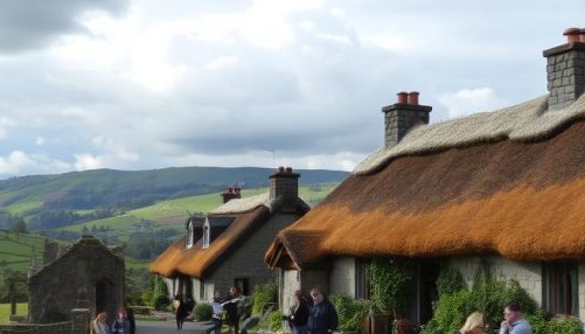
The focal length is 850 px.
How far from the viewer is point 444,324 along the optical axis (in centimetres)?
2155

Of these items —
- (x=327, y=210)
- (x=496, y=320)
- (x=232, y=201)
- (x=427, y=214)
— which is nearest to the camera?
(x=496, y=320)

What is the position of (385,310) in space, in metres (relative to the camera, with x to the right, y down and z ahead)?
(2.78, 4.25, 25.12)

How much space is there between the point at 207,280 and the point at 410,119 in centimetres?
1505

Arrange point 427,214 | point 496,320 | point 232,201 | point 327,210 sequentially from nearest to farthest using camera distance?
point 496,320 < point 427,214 < point 327,210 < point 232,201

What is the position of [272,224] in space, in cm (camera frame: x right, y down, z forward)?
(-99, 294, 4305)

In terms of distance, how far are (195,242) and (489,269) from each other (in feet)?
94.7

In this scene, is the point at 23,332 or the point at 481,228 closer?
the point at 481,228

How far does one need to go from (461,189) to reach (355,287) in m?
5.31

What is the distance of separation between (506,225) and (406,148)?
1053cm

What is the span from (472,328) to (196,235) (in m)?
37.9

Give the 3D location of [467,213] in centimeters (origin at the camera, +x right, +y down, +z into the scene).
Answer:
(462, 122, 2221)

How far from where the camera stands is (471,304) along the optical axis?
2082 cm

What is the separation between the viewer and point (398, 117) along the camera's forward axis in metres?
32.9

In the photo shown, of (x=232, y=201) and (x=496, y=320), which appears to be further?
(x=232, y=201)

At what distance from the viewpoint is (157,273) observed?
171ft

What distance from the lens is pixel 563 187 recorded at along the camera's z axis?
775 inches

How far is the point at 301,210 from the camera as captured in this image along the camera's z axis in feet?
147

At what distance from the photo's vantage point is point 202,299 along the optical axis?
145 feet

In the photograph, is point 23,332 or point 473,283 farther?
point 23,332

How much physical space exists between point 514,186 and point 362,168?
36.5ft

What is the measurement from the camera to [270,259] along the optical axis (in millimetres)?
30578

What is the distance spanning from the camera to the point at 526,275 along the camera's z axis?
19.8 m
